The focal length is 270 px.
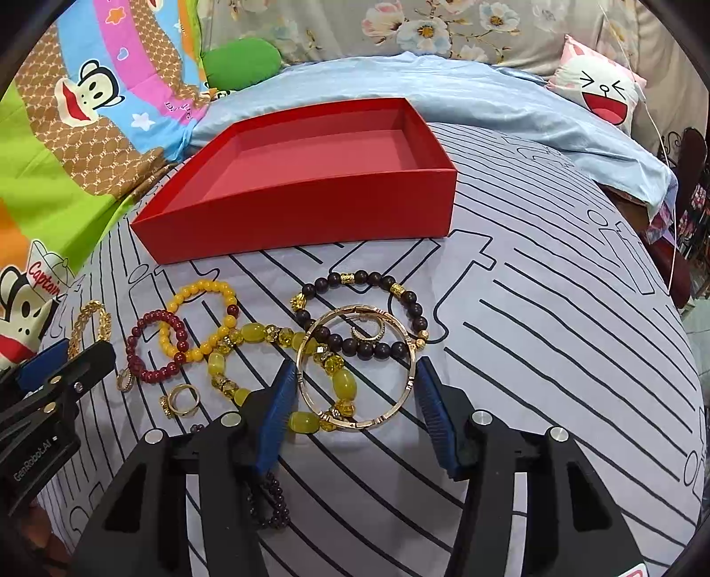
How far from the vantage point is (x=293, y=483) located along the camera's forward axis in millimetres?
99

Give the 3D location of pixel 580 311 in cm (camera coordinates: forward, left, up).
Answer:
(12.9, -13.9, -0.8)

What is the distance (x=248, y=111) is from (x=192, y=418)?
529 mm

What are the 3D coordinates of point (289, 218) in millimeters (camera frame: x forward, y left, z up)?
(163, 42, 50)

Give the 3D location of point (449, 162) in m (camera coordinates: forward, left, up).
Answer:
(0.143, -0.055, 0.081)

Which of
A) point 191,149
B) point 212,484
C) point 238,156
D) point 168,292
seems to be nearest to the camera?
point 212,484

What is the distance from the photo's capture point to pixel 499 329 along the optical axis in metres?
0.132

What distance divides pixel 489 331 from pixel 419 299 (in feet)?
0.140

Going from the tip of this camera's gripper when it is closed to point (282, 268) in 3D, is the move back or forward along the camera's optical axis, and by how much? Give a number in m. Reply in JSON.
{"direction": "forward", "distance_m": 0.047}

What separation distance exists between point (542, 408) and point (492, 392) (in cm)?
2.9

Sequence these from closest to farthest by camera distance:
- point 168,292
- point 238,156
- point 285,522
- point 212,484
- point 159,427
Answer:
point 212,484
point 285,522
point 159,427
point 168,292
point 238,156

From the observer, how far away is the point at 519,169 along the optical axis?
0.779ft

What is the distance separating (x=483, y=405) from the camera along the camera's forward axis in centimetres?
11.1

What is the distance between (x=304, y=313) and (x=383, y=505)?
0.105 metres

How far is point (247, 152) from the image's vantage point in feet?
1.067

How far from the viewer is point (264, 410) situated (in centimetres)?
7.9

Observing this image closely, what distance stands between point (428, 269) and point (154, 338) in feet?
0.628

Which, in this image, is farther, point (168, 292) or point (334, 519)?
point (168, 292)

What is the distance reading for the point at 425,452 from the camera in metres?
0.102

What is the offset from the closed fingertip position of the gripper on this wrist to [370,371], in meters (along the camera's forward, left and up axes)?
(0.000, -0.006, 0.001)

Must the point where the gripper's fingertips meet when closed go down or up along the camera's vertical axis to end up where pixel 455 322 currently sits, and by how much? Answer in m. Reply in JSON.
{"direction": "up", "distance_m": 0.024}

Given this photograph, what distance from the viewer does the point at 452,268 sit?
0.162 metres

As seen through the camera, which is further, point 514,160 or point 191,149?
point 191,149

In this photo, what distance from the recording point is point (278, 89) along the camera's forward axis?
0.532 metres

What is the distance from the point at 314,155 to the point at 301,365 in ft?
0.820

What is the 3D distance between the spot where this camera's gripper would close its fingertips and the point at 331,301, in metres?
0.047
